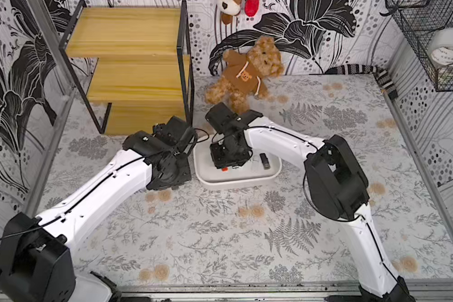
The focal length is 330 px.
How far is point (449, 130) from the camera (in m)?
0.96
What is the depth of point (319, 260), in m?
0.83
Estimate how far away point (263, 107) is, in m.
1.15
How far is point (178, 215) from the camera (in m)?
0.91
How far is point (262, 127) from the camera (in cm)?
71.2
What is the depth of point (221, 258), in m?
0.84
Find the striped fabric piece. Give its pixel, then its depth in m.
(382, 74), 1.234 m
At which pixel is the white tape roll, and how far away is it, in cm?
(451, 44), 73.5 cm
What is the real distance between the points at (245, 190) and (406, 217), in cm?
43.1
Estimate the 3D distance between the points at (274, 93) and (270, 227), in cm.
48.5
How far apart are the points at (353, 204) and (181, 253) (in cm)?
45.5
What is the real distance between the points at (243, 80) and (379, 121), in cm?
47.4
